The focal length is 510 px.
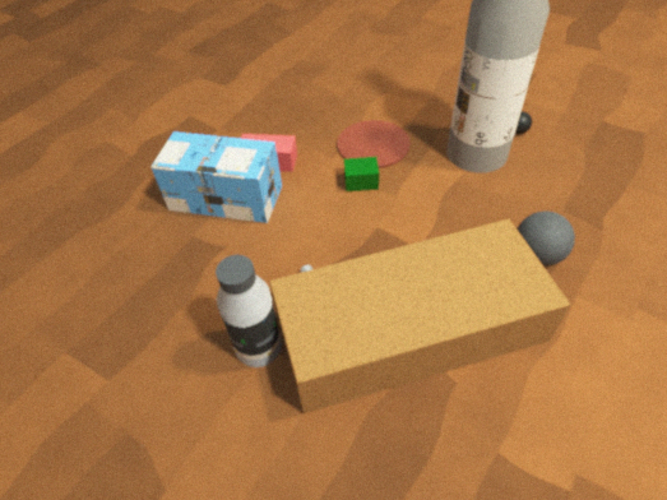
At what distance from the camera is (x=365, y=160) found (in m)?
0.626

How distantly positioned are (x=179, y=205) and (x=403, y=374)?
33.6cm

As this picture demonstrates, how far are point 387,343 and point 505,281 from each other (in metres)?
0.124

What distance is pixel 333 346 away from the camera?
42.3 cm

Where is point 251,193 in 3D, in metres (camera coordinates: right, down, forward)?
(-0.090, -0.063, 0.567)

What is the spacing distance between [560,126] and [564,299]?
0.339 metres

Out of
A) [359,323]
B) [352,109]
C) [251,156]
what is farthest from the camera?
[352,109]

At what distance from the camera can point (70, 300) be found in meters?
0.542

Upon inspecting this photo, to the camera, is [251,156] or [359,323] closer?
[359,323]

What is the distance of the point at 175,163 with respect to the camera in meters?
0.570

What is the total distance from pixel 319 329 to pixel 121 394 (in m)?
0.200

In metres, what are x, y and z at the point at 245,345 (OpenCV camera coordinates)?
(-0.078, 0.084, 0.450)

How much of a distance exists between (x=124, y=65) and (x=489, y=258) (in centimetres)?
68.5

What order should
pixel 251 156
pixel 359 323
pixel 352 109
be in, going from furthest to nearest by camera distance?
pixel 352 109 > pixel 251 156 > pixel 359 323

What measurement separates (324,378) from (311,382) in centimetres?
1.1

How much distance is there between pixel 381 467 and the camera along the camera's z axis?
419 millimetres

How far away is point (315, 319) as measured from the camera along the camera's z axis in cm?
44.0

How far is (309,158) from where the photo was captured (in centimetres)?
67.3

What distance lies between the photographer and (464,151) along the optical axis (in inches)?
24.65

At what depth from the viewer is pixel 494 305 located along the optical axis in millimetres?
442

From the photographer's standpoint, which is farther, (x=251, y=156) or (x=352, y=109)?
(x=352, y=109)

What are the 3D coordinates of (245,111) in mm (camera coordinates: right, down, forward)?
(-128, -200, 746)
